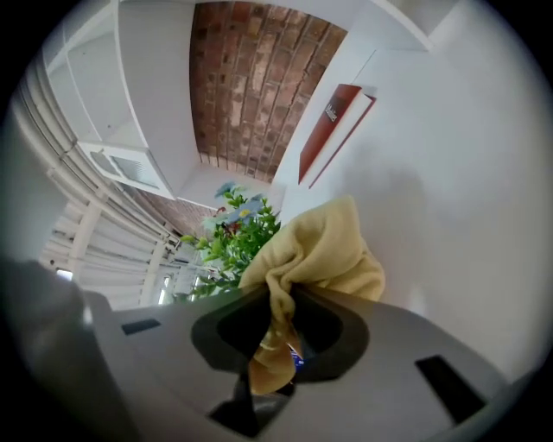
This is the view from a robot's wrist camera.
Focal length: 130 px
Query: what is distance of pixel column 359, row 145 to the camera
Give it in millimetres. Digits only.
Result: 185
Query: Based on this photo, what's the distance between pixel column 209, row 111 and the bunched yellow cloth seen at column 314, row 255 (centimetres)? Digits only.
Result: 69.8
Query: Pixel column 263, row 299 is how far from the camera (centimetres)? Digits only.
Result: 8.6
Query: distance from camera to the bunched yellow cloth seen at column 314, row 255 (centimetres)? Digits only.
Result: 9.0
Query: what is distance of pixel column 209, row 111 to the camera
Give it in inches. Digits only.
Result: 17.3
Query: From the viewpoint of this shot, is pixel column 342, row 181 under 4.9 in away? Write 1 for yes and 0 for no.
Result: 0
